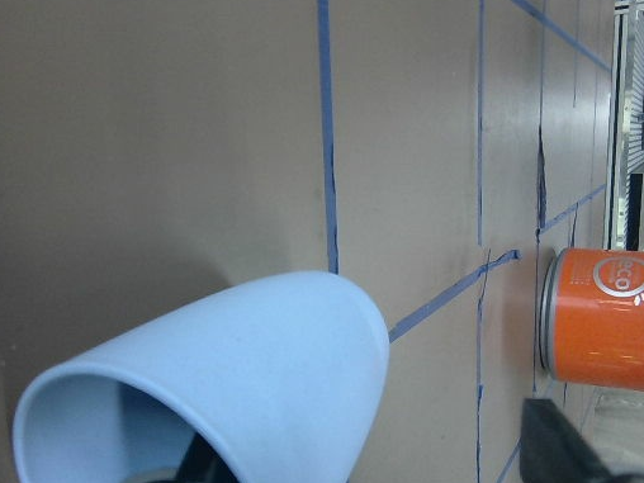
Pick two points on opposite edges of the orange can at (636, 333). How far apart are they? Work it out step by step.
Real span ≈ 16.7 cm
Endpoints: (633, 388), (641, 253)
Span in the image = √((641 - 633)² + (388 - 253)²) = 135 px
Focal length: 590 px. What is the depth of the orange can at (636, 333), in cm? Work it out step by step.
Distance = focal length × real span / span in the image = 590 × 16.7 / 135 = 73.0 cm
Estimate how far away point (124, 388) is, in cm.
17.7
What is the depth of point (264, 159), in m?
0.238
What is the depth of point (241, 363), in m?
0.152
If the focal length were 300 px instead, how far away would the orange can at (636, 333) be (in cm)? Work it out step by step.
Distance = focal length × real span / span in the image = 300 × 16.7 / 135 = 37.1 cm
